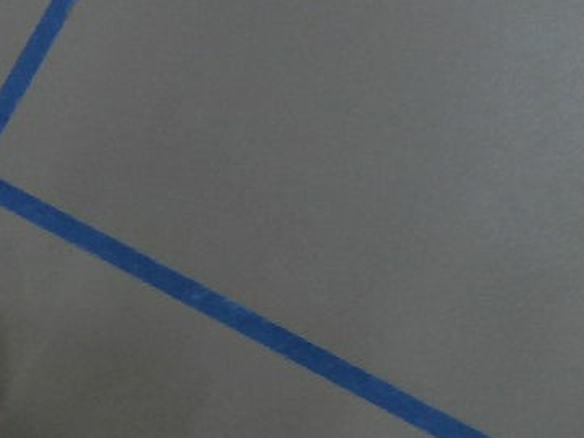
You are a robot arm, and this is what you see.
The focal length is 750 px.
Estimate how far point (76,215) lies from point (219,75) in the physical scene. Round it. approx. 3 inches
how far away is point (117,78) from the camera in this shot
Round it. approx. 11 inches
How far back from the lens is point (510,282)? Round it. approx. 11 inches
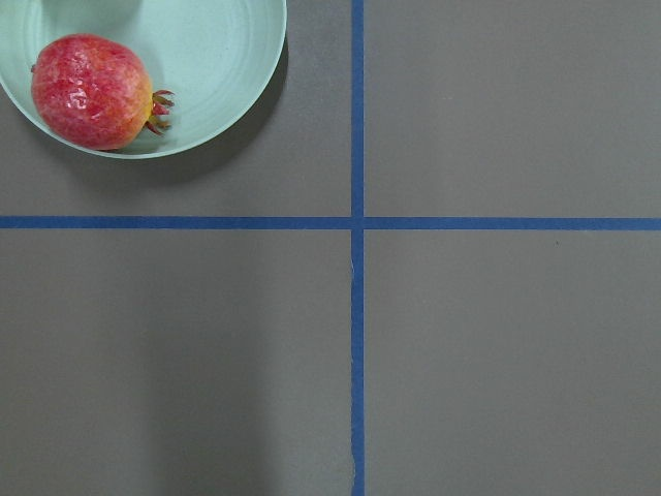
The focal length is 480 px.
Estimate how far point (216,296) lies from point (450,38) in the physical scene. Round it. approx. 11 inches
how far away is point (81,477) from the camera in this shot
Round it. approx. 15 inches
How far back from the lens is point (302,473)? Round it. approx. 15 inches
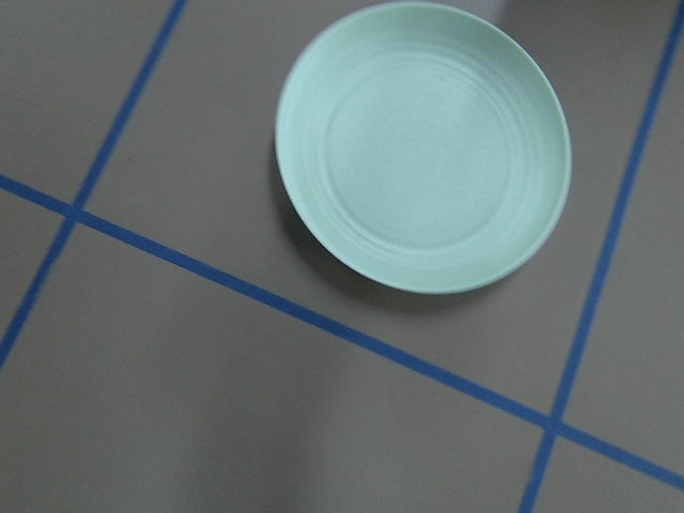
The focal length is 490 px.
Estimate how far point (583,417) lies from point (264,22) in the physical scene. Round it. approx. 16 inches
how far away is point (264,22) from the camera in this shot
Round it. approx. 17 inches
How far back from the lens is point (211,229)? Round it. approx. 15 inches
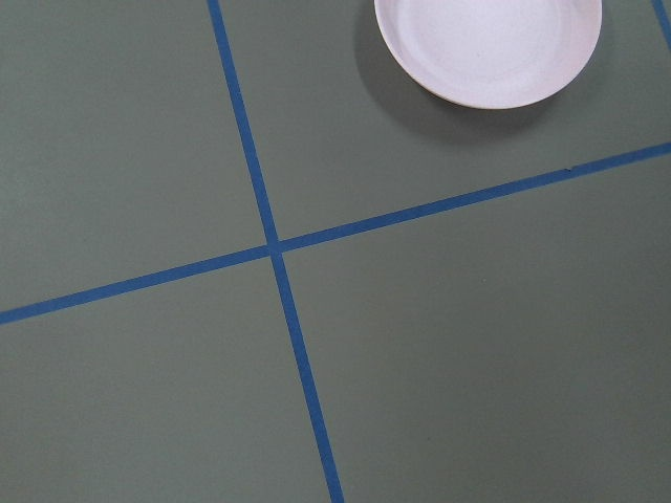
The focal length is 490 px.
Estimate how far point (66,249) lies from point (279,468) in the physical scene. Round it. approx. 10 inches
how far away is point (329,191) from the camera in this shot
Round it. approx. 17 inches
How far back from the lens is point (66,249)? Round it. approx. 17 inches
